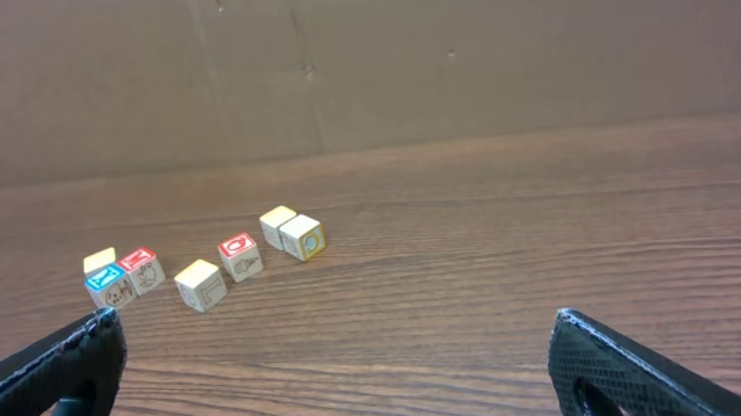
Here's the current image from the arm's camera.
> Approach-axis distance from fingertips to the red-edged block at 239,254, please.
0.27 meters.
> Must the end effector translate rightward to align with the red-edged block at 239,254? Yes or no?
No.
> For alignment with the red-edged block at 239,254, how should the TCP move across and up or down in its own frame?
Left: 0.09 meters, down: 0.17 meters.
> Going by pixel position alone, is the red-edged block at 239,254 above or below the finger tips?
Above.
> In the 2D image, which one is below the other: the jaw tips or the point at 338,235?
The jaw tips.
